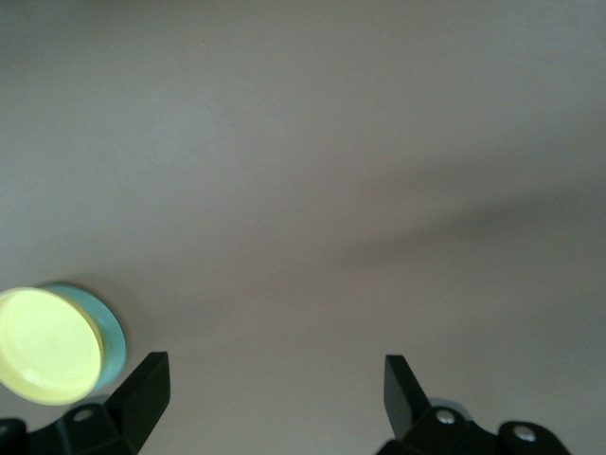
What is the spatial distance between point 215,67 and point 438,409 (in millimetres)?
447

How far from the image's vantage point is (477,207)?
1.464 feet

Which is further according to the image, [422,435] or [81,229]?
[81,229]

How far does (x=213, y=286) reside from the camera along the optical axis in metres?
0.510

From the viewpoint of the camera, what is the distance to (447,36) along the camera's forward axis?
16.18 inches

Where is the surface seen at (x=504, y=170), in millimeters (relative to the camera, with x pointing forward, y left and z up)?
(434, -237, 70)

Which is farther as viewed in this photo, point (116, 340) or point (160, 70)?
point (116, 340)

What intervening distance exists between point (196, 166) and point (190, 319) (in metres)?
0.219

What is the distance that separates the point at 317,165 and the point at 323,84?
95 millimetres

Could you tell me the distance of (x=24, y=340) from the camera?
53.1 centimetres

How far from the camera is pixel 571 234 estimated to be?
440 mm

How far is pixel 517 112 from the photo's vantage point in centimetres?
41.9

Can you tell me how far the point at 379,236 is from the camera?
468 millimetres

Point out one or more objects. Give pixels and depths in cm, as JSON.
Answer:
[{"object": "green plate", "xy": [113, 340], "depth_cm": 52.5}]

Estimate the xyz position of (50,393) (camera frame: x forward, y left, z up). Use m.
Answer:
(0.535, 0.375, -0.243)

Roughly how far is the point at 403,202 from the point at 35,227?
0.516 metres

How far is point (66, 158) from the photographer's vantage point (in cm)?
49.2

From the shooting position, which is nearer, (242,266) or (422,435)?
(422,435)
